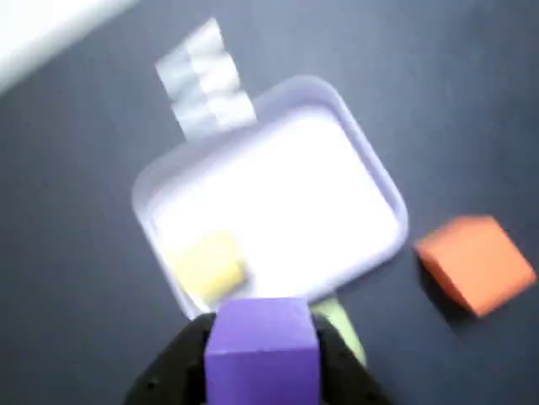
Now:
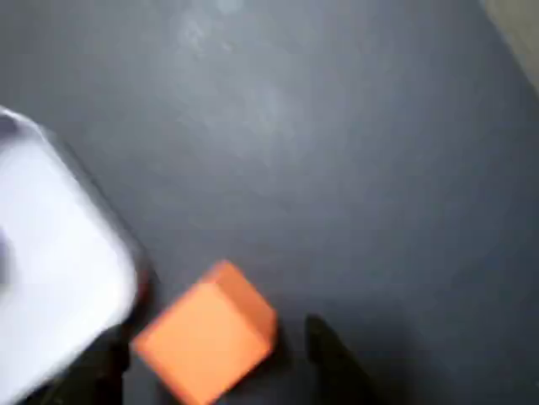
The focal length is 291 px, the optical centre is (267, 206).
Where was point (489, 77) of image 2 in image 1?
out of view
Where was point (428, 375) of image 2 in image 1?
out of view
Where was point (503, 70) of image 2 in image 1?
out of view
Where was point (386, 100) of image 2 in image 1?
out of view
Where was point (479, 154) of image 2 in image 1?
out of view
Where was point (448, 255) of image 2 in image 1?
out of view
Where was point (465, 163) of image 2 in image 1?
out of view
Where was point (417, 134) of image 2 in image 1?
out of view
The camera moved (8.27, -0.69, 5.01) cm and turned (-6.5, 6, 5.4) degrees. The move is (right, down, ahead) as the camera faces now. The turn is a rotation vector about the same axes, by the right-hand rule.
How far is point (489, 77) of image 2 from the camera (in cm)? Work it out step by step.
Same point in image 1: out of view, so can't triangulate
Depth ≈ 11.1 cm
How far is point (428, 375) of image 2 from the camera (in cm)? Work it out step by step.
Same point in image 1: out of view, so can't triangulate
Depth ≈ 12.2 cm
